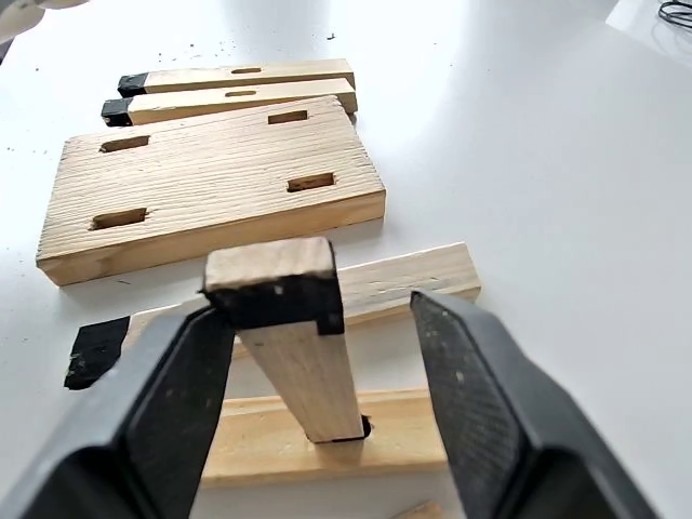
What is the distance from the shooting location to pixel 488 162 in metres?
0.290

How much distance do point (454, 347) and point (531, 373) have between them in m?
0.016

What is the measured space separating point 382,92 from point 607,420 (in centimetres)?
34.5

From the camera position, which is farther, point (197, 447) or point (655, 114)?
point (655, 114)

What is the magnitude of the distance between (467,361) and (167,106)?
0.344 metres

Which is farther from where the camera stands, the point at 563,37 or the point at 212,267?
the point at 563,37

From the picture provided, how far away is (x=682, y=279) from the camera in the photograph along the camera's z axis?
223mm

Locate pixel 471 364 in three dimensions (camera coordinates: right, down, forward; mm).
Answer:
(27, 17, 66)

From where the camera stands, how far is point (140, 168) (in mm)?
244

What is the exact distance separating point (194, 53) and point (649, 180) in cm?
49.9

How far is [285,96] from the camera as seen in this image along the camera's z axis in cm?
31.2

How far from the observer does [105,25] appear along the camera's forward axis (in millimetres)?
454

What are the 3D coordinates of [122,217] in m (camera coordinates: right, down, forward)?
(-0.142, -0.041, 0.221)

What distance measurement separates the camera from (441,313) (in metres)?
0.082

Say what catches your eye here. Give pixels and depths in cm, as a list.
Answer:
- crossbar (291, 335): 8.6 cm

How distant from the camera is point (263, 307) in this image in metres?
0.078

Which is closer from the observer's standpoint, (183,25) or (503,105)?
(503,105)

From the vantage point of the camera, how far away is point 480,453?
6.3 centimetres
